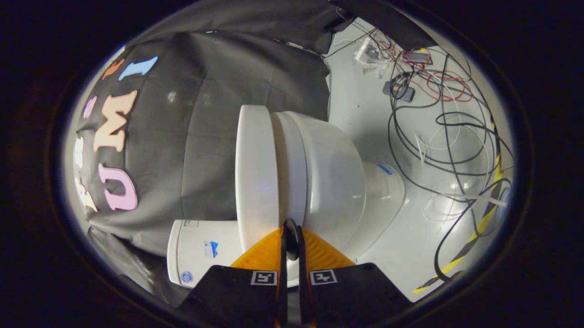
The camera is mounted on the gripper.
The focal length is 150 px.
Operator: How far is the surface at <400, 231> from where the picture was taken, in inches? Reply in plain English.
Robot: I'd say 12.0 in.
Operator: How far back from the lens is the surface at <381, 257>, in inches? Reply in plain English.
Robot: Approximately 12.8 in.
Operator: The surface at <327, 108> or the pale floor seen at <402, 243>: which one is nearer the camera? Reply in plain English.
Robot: I'd say the pale floor seen at <402, 243>.
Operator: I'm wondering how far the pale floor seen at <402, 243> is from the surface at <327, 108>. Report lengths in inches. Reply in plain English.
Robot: Roughly 30.7 in.
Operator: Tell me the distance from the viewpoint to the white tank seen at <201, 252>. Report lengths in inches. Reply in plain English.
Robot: Estimated at 12.1 in.
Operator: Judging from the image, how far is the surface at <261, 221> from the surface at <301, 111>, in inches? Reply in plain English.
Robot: Around 28.2 in.
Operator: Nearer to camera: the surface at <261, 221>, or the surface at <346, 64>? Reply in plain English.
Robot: That's the surface at <261, 221>.
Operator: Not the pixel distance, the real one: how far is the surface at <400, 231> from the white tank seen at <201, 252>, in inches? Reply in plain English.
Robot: Roughly 22.4 in.
